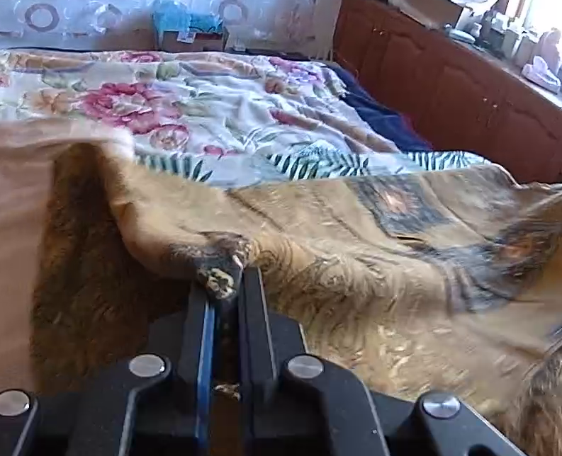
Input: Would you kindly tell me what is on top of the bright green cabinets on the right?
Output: The cabinets are reddish-brown, with assorted small items on top.
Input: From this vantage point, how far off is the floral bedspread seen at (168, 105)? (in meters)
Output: I'd say 1.08 metres.
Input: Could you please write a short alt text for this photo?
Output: A black gripper holds up a patterned cloth over a bed in a room with wooden cabinets.
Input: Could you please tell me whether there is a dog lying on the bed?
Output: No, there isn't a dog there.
